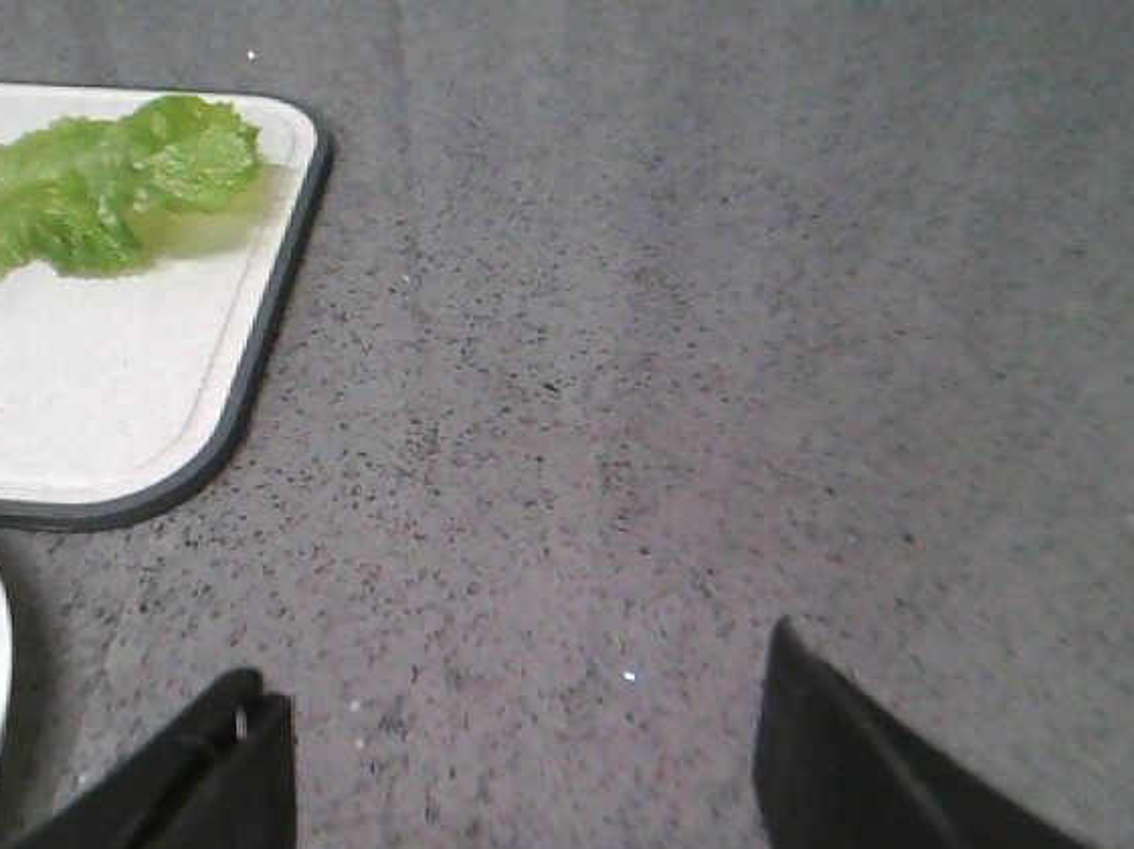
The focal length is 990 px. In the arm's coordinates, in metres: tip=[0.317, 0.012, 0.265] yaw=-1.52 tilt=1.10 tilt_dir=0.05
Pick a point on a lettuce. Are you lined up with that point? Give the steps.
Lettuce: at (53, 197)
Spot straight below the gripper: below the picture
Offset right in the picture: about -0.179 m
Offset up in the picture: about 0.285 m
Picture right, in the arm's axes = (cos(yaw), sin(yaw)) = (cos(-1.52), sin(-1.52)) = (0.051, -0.999)
Picture up, in the arm's axes = (-sin(yaw), cos(yaw)) = (0.999, 0.051)
Move = offset right * picture right + offset up * picture up = -0.179 * (0.051, -0.999) + 0.285 * (0.999, 0.051) = (0.276, 0.193) m
Goal = tip + move = (0.317, 0.012) + (0.276, 0.193) = (0.593, 0.205) m
Length of the move = sqrt(0.276^2 + 0.193^2) = 0.337 m
Lined up (within 0.02 m)? 0.337 >= 0.02, so no
